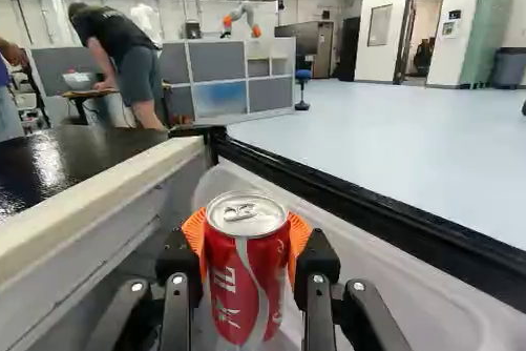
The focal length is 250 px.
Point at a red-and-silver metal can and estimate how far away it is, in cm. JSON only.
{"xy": [246, 222], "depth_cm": 16.4}
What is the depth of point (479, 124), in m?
3.441
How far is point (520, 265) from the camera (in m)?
0.156
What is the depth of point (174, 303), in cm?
11.4
